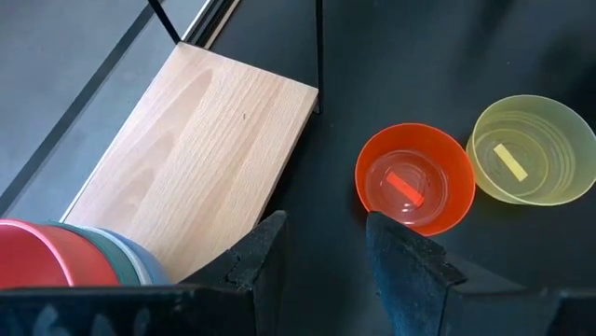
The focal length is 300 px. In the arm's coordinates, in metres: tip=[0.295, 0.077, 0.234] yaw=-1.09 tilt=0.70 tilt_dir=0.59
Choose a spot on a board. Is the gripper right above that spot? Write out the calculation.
Board: at (205, 140)
Where the gripper would land: (331, 260)
Gap right in the image ≈ -0.135 m
Gap up in the image ≈ 0.128 m
Image right, in the arm's axes = (cos(yaw), sin(yaw)) = (cos(-1.09), sin(-1.09)) = (0.462, -0.887)
Image up, in the arm's axes = (-sin(yaw), cos(yaw)) = (0.887, 0.462)
Move = gap right * image right + gap up * image up = -0.135 * (0.462, -0.887) + 0.128 * (0.887, 0.462) = (0.051, 0.179) m
Goal = tip + move = (0.295, 0.077) + (0.051, 0.179) = (0.346, 0.256) m
Length of the move = sqrt(0.051^2 + 0.179^2) = 0.186 m
Lined up (within 0.02 m)? 0.186 >= 0.02, so no
